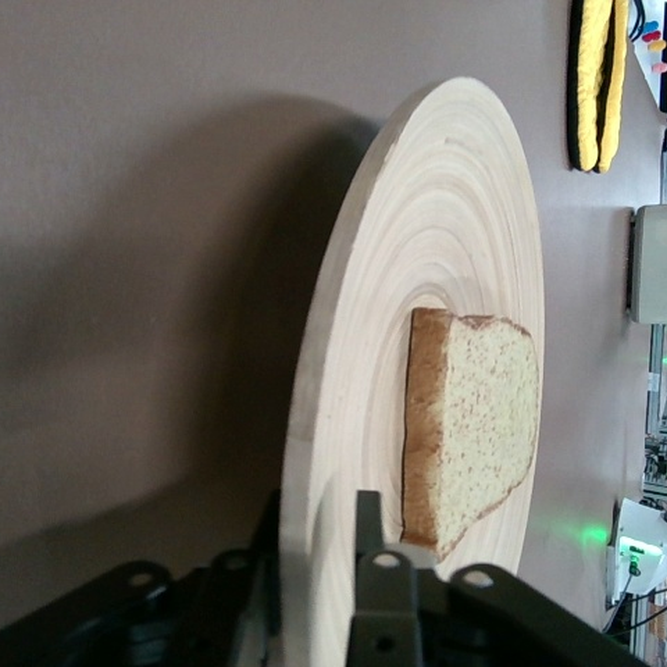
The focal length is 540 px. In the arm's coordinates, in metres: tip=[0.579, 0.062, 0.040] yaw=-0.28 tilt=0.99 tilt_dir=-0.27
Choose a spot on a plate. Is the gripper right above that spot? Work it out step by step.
Plate: pixel (439, 210)
Spot straight below the gripper: (326, 543)
Offset right in the image ≈ 0.091 m
Offset up in the image ≈ 0.111 m
Image right, in the arm's axes = (cos(yaw), sin(yaw)) = (cos(-0.28), sin(-0.28)) = (0.961, -0.276)
Image up, in the arm's axes = (-sin(yaw), cos(yaw)) = (0.276, 0.961)
Move = offset right × image right + offset up × image up = 0.091 × (0.961, -0.276) + 0.111 × (0.276, 0.961) = (0.118, 0.082) m
New position = tip + move = (0.579, 0.062) + (0.118, 0.082) = (0.697, 0.144) m
Length of the move = √(0.118² + 0.082²) = 0.144 m
Lined up (within 0.02 m)? 0.144 ≥ 0.02, so no
